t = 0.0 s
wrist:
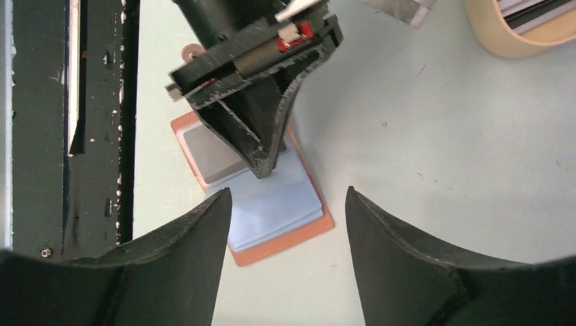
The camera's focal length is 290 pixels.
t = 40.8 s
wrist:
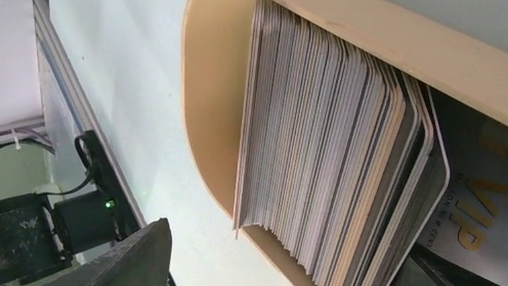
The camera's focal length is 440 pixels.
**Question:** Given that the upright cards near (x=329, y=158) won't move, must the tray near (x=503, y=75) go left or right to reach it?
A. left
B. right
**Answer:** A

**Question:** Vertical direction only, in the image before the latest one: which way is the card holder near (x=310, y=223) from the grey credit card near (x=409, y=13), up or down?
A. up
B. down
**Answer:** B

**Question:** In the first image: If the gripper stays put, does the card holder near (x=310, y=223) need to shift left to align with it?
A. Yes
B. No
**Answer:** A

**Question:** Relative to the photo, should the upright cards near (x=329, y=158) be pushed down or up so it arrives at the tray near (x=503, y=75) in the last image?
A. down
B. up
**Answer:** B

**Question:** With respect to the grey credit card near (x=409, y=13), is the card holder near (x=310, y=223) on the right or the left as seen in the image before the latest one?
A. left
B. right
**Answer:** A

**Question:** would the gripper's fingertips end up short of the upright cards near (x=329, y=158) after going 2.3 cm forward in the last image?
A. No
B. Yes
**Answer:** A

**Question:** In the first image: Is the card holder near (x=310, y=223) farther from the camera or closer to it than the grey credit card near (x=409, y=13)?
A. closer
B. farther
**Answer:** B

